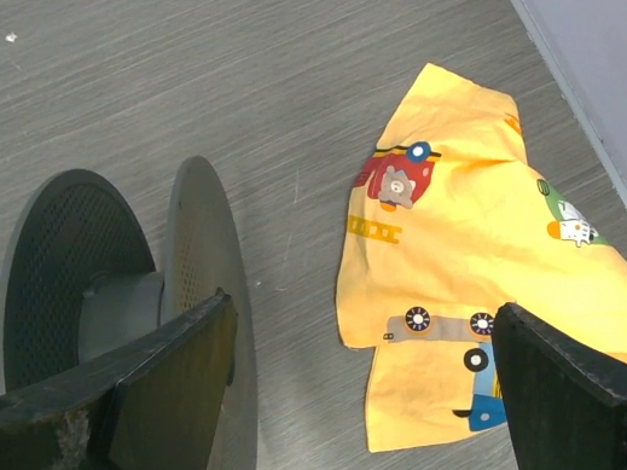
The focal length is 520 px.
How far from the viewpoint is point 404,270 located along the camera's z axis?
374mm

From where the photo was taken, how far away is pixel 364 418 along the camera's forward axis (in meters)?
0.381

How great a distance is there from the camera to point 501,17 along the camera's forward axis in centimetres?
44.0

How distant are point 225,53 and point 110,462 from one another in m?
0.403

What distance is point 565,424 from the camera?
0.295 feet

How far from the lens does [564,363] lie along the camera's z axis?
0.303 feet

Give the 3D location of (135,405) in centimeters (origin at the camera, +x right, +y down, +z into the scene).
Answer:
(-3.0, 3.0, 9.3)

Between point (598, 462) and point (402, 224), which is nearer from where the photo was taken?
point (598, 462)

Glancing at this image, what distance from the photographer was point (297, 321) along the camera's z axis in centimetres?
39.7

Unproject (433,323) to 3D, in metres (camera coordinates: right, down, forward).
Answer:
(0.090, 0.066, 0.385)

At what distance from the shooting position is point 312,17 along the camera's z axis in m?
0.445

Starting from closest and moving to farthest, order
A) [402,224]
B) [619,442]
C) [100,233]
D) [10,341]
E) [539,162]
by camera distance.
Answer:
1. [619,442]
2. [10,341]
3. [100,233]
4. [402,224]
5. [539,162]

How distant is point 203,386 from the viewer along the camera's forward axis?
128mm

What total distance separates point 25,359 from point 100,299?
0.057 m

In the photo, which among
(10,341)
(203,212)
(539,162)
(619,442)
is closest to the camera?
(619,442)

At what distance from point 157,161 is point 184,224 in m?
0.214

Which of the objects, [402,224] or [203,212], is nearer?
[203,212]

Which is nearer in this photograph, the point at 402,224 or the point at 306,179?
the point at 402,224

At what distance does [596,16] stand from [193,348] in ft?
1.369

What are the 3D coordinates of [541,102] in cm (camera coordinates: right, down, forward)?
(19.3, -11.2, 42.4)

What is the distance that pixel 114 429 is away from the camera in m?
0.085

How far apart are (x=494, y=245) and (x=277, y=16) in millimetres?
261
